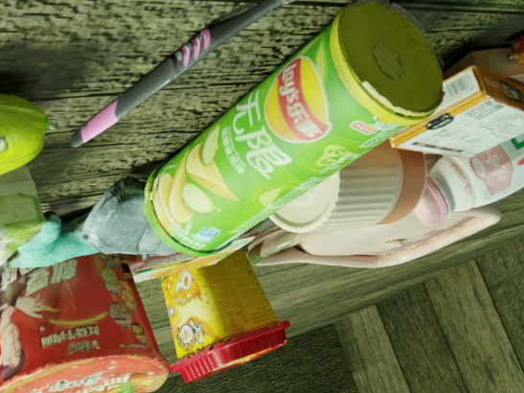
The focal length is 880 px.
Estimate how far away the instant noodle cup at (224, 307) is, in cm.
98.0
